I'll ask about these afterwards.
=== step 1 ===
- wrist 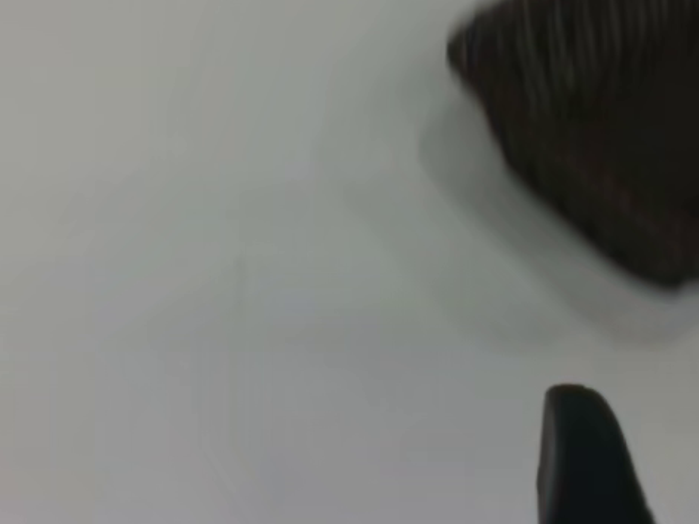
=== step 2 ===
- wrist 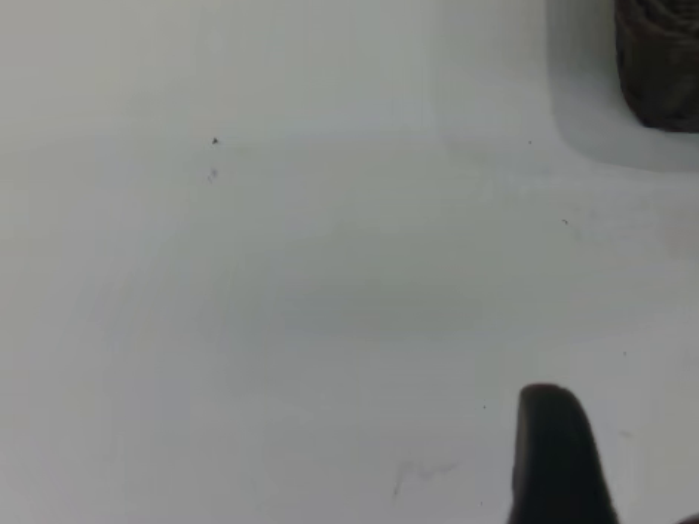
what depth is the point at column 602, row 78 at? The point at column 602, row 78 sits about 517 millimetres away.
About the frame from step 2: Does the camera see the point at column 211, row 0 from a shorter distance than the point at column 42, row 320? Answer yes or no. no
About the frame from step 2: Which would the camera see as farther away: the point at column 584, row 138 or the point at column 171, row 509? The point at column 584, row 138.
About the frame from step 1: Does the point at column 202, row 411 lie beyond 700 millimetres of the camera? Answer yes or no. no
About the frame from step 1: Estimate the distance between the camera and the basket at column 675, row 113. Depth: 532 millimetres.
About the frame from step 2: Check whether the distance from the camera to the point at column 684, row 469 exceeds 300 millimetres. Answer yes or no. yes
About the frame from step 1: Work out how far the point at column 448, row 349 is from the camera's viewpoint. Roughly 481 millimetres.
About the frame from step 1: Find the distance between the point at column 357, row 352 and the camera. Estimated at 483 millimetres.
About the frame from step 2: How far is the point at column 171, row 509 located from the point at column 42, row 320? Around 117 millimetres, point to point.
